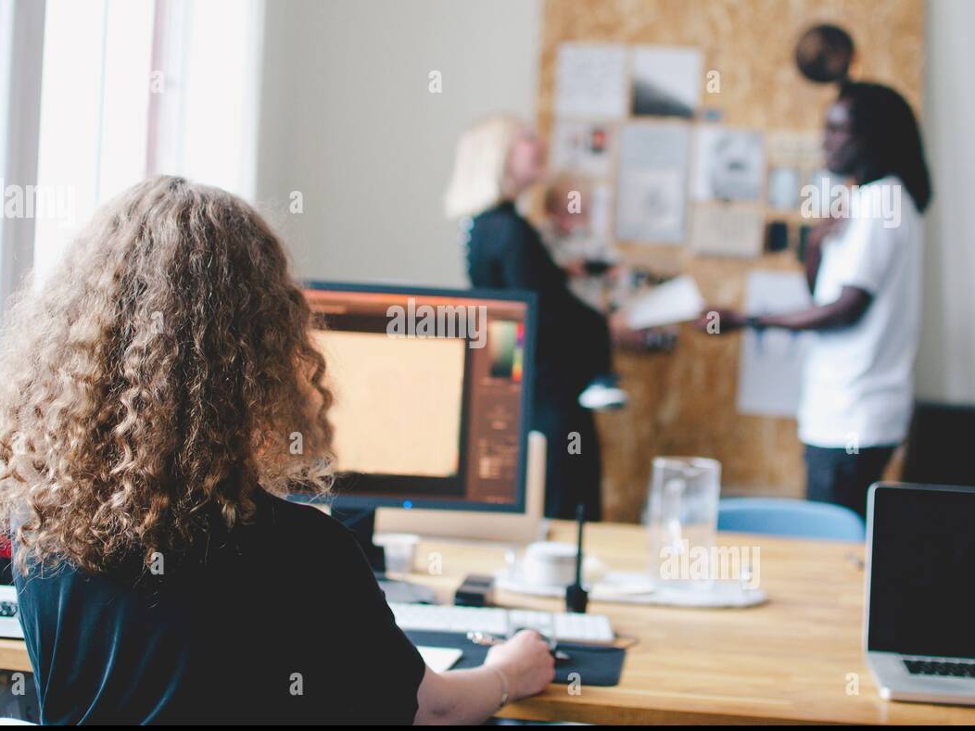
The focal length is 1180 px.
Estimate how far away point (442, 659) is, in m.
1.659
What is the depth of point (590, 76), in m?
4.438
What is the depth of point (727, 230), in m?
4.418
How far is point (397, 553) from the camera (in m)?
2.176
